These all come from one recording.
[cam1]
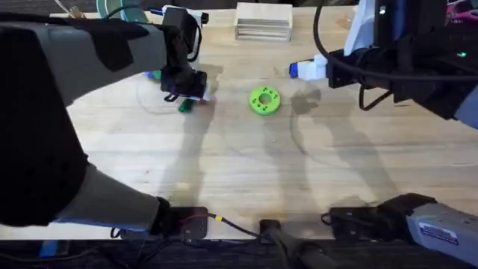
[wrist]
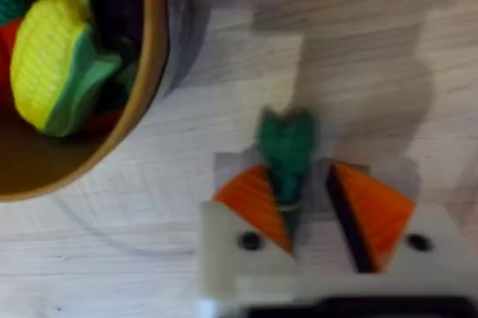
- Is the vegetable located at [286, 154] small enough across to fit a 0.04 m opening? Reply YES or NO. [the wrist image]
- YES
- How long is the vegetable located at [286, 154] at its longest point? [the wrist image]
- 0.057 m
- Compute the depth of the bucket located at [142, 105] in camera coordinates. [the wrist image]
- 0.108 m
